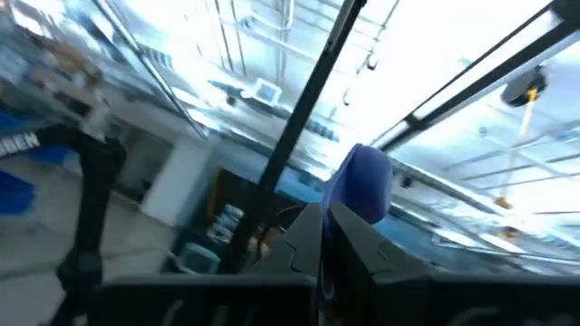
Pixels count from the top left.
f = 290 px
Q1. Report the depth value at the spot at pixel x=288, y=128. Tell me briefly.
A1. Roughly 0.63 meters from the viewpoint.

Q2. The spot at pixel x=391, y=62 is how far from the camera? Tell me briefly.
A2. 2.51 meters, roughly.

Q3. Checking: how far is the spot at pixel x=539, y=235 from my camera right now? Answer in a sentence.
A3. I'd estimate 3.64 meters.

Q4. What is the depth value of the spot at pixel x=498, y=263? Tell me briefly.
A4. Maybe 4.38 meters.

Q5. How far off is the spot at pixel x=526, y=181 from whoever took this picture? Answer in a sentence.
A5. The spot at pixel x=526, y=181 sits about 3.15 meters away.

